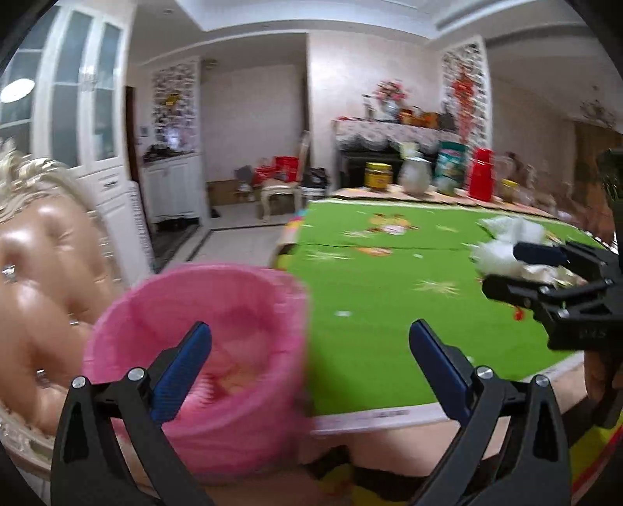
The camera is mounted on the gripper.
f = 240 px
Input: Can you tell me which is farther away, pixel (255, 56) or pixel (266, 89)?
Output: pixel (266, 89)
Input: Which is the more faraway one, pixel (308, 257) or pixel (218, 129)?
Output: pixel (218, 129)
Input: How far away does pixel (406, 231) sit from the point where this was shot? Use centimeters. Leave out the unit.
Output: 51
Input: Compare the depth of pixel (247, 173) and pixel (378, 101). Which is farther?
Output: pixel (247, 173)
Input: distance pixel (266, 89) and pixel (378, 101)
Use centimeters. Leave out the unit.
Output: 192
